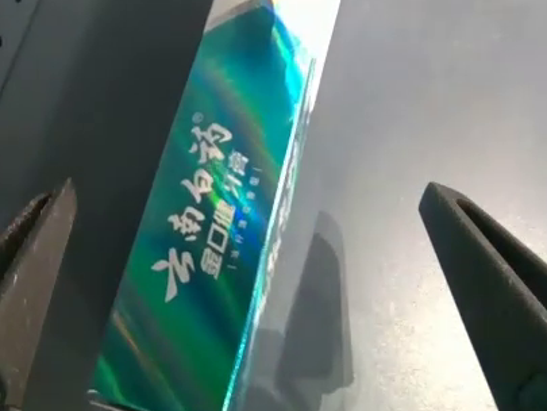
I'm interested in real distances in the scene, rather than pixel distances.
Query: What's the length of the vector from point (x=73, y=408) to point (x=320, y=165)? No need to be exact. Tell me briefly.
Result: Straight-line distance, point (x=73, y=408) to point (x=320, y=165): 13 cm.
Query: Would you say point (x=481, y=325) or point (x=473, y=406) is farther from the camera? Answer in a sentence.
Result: Given point (x=481, y=325) and point (x=473, y=406), the farther one from the lens is point (x=473, y=406).
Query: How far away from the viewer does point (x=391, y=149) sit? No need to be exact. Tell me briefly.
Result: Point (x=391, y=149) is at a depth of 18 cm.
